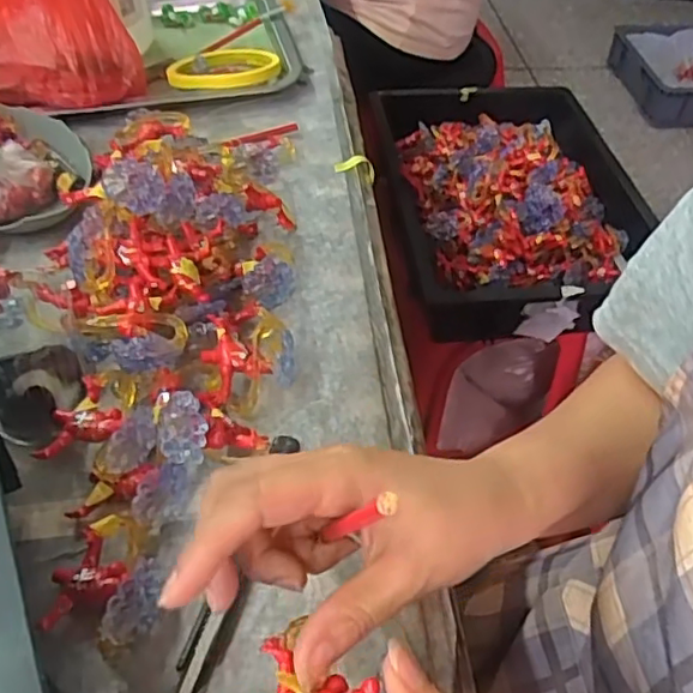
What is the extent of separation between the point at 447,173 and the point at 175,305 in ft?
1.821

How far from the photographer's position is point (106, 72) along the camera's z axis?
57.7cm

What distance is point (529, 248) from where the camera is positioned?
0.800 m

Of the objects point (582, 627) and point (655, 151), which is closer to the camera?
point (582, 627)

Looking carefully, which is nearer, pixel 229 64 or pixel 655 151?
pixel 229 64

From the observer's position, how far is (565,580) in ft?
1.383

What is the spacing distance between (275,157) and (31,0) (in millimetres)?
224

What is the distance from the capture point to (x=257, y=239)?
50.8 cm

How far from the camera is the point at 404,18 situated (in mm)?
1037

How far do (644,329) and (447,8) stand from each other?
0.851m

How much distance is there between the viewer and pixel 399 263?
0.860m

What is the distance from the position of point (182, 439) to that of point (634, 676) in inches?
9.03

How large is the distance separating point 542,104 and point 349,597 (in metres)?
0.913

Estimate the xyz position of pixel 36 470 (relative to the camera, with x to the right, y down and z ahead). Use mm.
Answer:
(-165, 66, 384)

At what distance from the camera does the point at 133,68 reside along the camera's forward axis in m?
0.585

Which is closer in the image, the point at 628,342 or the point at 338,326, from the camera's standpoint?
the point at 628,342

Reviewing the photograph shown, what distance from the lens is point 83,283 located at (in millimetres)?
405

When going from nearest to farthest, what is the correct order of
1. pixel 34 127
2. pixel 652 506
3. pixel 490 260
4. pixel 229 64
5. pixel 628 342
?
1. pixel 652 506
2. pixel 628 342
3. pixel 34 127
4. pixel 229 64
5. pixel 490 260

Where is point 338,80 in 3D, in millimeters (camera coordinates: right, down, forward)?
(-7, -251, 658)

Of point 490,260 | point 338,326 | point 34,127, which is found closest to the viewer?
point 338,326

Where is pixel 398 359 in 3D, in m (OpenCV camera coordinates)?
(0.034, 0.008, 0.454)

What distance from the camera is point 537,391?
109.6cm

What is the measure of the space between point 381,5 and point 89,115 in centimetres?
61.4
